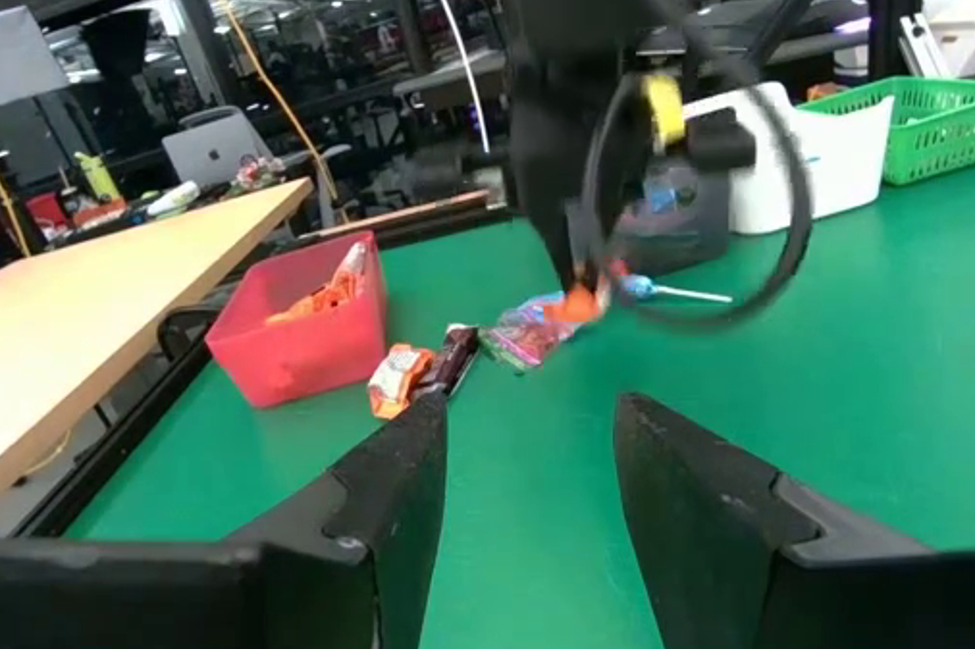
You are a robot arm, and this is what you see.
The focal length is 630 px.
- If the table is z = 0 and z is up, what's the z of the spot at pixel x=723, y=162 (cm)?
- 13 cm
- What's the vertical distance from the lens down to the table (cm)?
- 22 cm
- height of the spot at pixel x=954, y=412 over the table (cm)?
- 0 cm
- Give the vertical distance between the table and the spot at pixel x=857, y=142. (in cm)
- 6 cm
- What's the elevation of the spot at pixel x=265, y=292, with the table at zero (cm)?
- 3 cm
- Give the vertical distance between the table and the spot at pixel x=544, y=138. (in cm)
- 16 cm
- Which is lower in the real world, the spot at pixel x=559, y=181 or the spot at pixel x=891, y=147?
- the spot at pixel x=891, y=147
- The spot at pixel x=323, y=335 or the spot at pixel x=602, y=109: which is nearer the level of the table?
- the spot at pixel x=323, y=335
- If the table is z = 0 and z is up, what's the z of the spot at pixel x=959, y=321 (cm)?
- 0 cm
